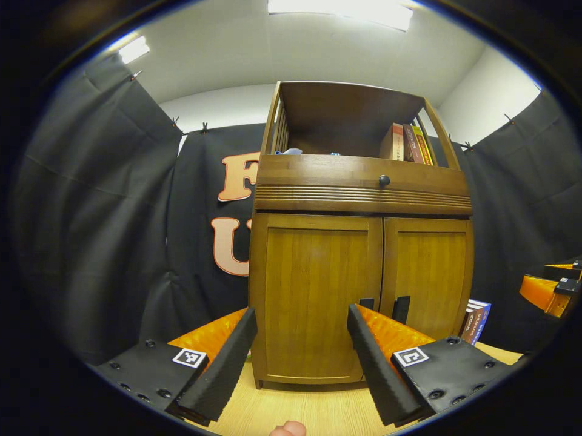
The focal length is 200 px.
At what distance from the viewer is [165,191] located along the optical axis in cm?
85.9

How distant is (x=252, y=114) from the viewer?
170.3 cm

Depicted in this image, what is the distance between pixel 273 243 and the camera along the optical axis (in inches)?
15.55

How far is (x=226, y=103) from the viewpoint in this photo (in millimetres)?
1747

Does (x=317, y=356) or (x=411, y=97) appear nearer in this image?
(x=317, y=356)

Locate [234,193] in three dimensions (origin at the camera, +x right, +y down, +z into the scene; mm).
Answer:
(-285, -140, 937)

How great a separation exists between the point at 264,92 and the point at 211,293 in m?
2.226

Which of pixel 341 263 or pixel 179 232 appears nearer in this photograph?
pixel 341 263

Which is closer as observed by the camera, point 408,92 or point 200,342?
point 200,342

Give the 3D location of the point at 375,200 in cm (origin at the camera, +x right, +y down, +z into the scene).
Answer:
(18.3, -4.3, 39.0)

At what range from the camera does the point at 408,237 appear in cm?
35.2

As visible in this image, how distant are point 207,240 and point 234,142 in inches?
25.73

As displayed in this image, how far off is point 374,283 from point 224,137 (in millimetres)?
1174

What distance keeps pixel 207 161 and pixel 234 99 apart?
1377 mm

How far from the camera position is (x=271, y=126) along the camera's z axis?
0.510m

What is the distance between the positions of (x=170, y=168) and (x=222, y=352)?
3.705ft

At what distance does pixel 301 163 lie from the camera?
43.3 centimetres

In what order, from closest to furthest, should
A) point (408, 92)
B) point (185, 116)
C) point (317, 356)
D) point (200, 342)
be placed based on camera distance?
point (200, 342)
point (317, 356)
point (408, 92)
point (185, 116)

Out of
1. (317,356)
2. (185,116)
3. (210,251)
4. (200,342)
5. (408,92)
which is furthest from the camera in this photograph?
(185,116)

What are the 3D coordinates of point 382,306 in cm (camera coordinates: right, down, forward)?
(19.2, 21.2, 33.7)

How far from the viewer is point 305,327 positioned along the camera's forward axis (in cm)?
35.5

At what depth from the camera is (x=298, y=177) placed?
0.421 metres

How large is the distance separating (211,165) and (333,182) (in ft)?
2.809
